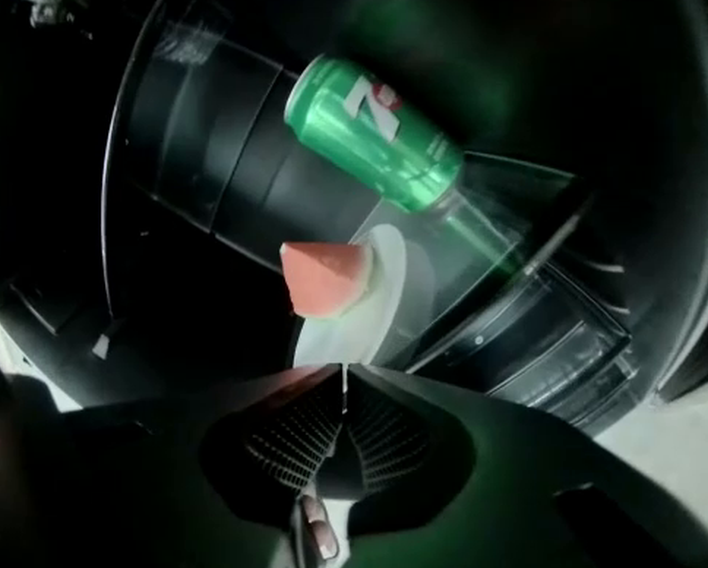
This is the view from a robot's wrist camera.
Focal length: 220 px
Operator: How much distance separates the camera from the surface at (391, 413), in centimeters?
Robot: 8.1
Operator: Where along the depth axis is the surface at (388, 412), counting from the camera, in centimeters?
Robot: 8.3
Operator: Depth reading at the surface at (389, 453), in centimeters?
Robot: 8.3
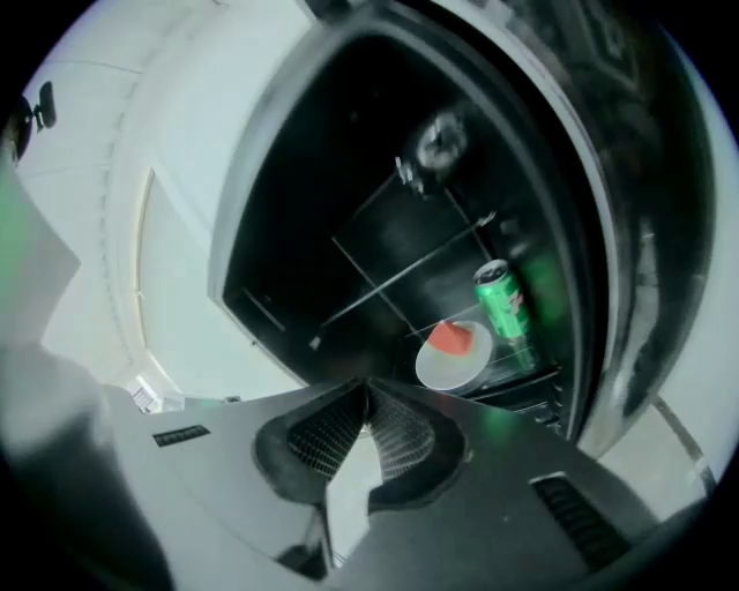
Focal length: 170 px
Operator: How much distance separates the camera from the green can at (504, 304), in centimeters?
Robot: 21.3
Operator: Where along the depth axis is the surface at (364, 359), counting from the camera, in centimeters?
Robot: 35.3
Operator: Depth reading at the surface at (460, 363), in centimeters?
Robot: 28.5
